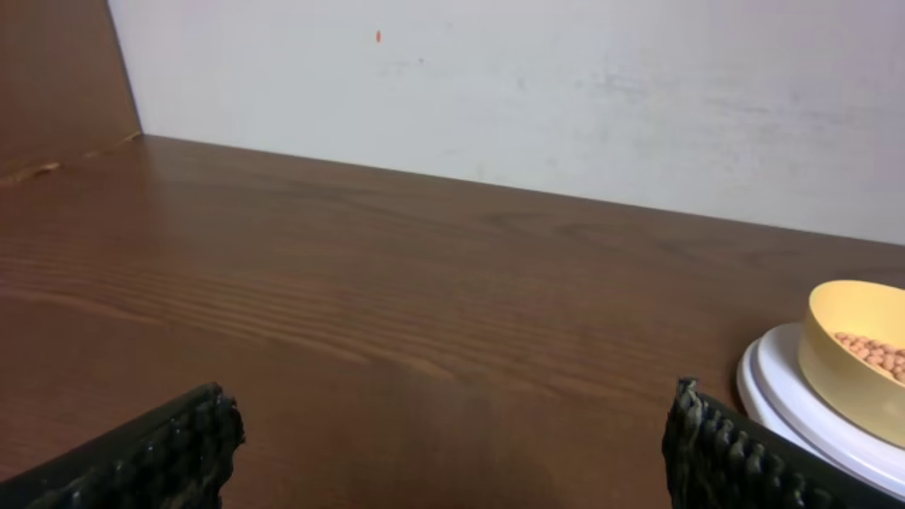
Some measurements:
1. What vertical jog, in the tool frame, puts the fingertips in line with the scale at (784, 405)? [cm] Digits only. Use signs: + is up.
-13.3
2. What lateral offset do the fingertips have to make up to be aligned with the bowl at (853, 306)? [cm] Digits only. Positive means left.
-27.4
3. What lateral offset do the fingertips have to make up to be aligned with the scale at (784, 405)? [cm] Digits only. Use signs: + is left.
-20.0
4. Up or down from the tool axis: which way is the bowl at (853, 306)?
down
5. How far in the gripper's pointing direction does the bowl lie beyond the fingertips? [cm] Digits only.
19.7
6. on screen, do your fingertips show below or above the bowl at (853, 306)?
below
